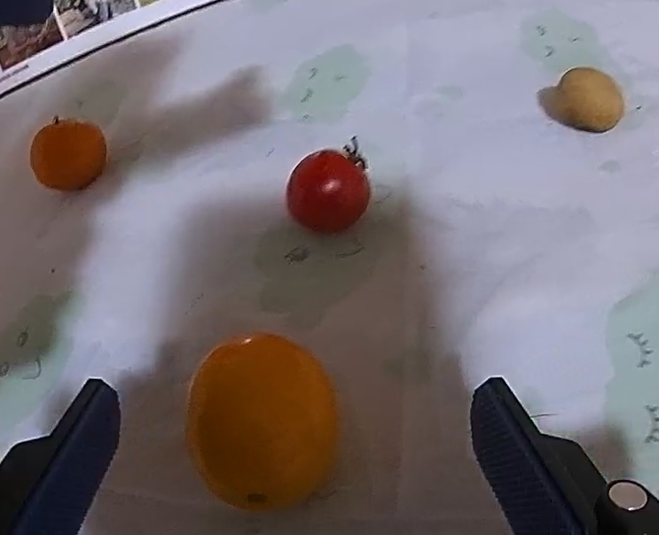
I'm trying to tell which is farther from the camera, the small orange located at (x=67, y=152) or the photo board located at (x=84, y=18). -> photo board
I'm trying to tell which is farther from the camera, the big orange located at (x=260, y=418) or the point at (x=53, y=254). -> point at (x=53, y=254)
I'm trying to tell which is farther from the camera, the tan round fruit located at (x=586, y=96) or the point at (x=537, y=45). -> point at (x=537, y=45)
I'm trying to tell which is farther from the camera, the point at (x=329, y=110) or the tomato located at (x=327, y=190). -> point at (x=329, y=110)
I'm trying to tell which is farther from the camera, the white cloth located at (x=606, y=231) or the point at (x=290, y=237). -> point at (x=290, y=237)
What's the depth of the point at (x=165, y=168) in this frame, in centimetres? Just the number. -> 24.0
